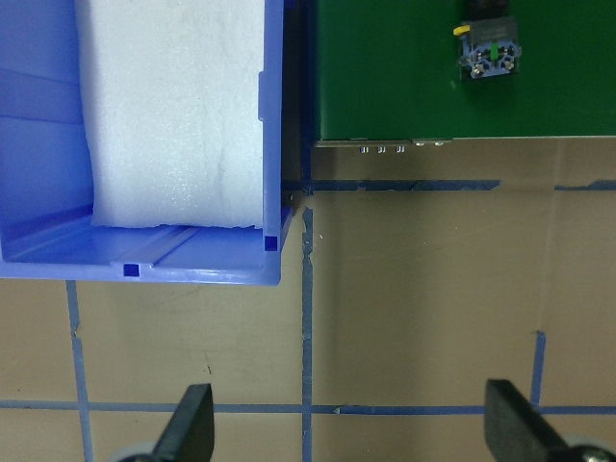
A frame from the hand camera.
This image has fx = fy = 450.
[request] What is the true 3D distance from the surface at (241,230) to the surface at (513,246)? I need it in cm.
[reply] About 26.5cm apart.
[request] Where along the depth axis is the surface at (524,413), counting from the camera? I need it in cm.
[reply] It's roughly 12.1cm from the lens.
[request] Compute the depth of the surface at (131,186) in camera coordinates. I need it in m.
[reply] 0.397m.
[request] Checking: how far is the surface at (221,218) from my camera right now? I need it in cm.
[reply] Its depth is about 40.1cm.
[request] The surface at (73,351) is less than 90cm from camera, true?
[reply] yes
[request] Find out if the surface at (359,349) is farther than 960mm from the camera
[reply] no
